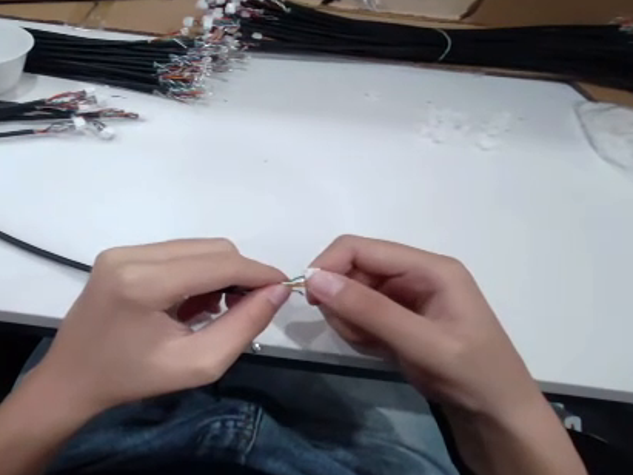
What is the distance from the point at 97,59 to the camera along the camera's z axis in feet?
1.19

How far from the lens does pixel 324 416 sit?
36.6 cm

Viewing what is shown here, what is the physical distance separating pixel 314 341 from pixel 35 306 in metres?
0.14

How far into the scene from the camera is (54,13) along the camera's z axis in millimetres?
446

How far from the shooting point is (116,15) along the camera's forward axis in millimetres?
484

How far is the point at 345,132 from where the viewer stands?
417mm

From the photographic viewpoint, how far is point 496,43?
57.9 centimetres

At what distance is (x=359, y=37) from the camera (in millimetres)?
521

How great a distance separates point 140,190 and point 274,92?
0.708ft

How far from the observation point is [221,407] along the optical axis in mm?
334

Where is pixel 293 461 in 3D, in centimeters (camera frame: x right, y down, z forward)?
(-1.9, 19.3, 33.8)

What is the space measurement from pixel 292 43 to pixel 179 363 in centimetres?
46.6

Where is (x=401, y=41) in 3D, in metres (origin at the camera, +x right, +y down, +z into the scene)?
(0.083, -0.270, 0.539)

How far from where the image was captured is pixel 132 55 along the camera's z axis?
0.38 m

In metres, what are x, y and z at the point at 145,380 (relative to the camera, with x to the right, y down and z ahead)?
(-0.064, 0.072, 0.176)
